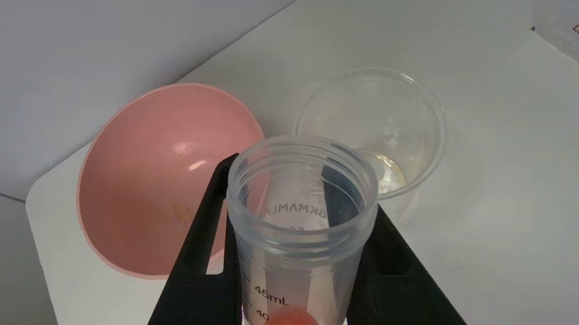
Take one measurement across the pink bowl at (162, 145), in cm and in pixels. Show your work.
Real span ≈ 14.7 cm
Edge pixels: (98, 254), (214, 87)
Span in the image = √((214 - 98)² + (254 - 87)²) = 203 px
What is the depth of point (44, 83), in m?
0.29
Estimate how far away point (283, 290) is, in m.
0.08
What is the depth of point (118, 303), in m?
0.31
